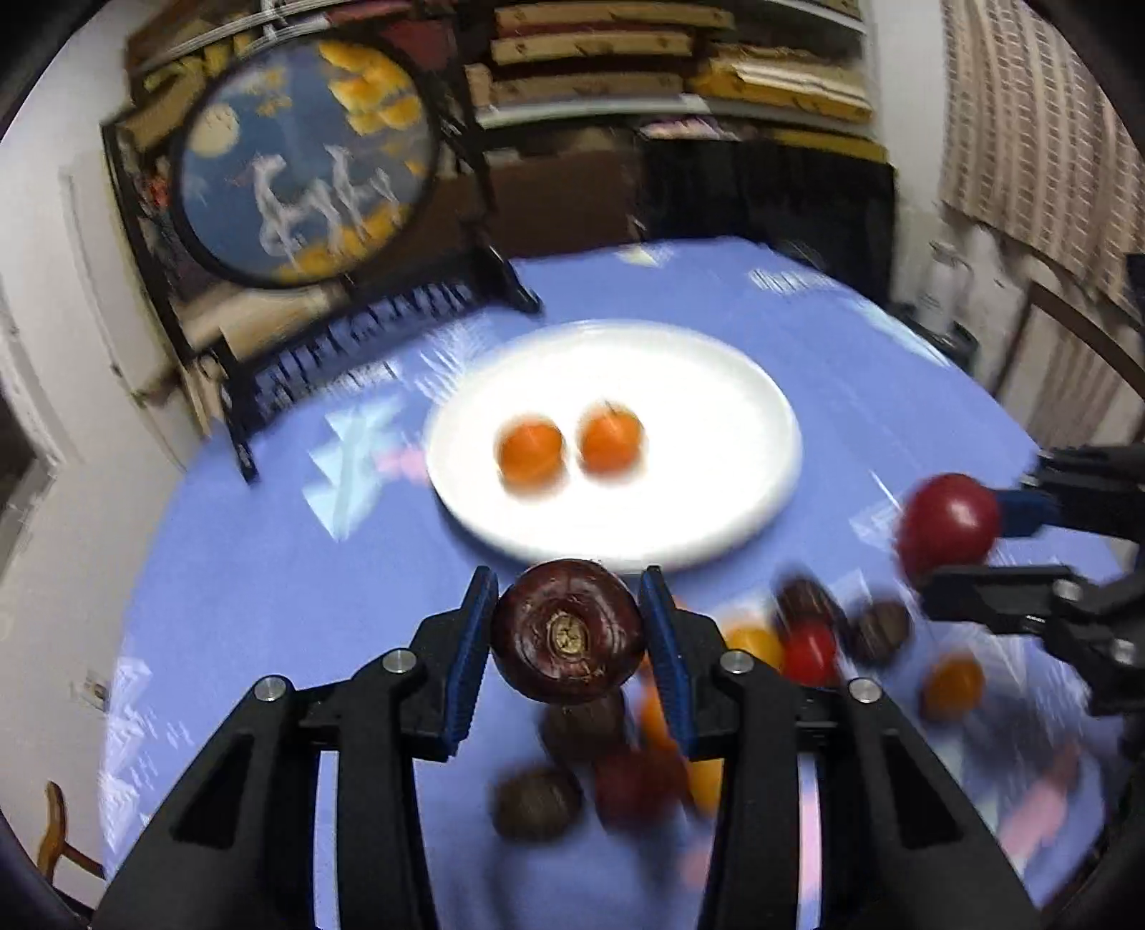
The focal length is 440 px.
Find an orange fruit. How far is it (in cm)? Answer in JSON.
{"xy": [530, 450], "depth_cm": 26.6}
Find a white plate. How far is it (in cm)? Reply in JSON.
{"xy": [717, 469], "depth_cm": 28.4}
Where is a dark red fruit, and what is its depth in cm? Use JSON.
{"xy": [566, 634], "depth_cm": 10.5}
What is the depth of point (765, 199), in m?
1.008
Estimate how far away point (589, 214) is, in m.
1.072
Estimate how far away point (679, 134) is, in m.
0.922
